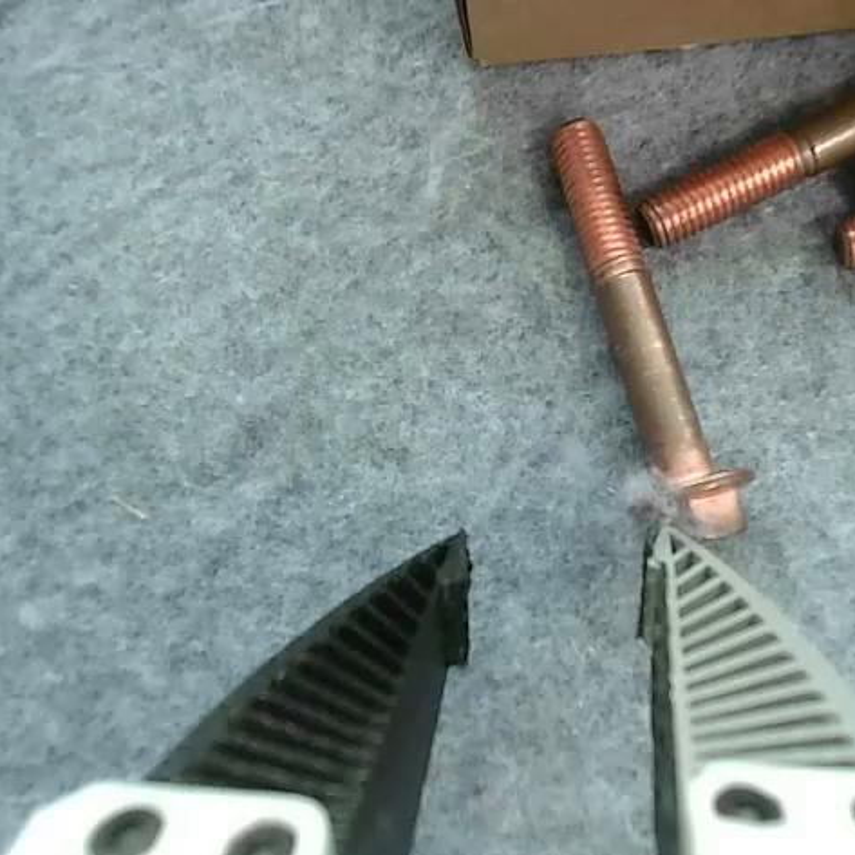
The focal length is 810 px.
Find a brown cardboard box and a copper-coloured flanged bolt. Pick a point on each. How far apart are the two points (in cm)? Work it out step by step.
Brown cardboard box: at (507, 31), depth ~ 13.9 cm
Copper-coloured flanged bolt: at (644, 351), depth ~ 13.3 cm
Difference in the image plane ~ 5.9 cm
Depth difference = 13.9 - 13.3 = 0.6 cm
Distance = sqrt(difference in the image plane**2 + depth difference**2) = sqrt(5.9**2 + 0.6**2) = 5.9 cm
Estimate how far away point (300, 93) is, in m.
0.150
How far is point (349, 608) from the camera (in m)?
0.109
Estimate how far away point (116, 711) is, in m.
0.137
